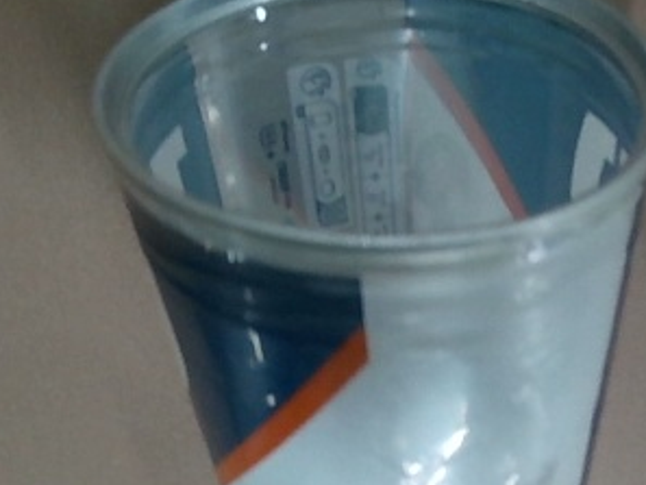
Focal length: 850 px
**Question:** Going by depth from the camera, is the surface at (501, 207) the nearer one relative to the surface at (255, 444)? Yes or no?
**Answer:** no

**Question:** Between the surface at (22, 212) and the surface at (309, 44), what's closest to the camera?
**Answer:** the surface at (309, 44)

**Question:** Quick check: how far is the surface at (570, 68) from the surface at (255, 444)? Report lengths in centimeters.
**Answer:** 8.1 cm

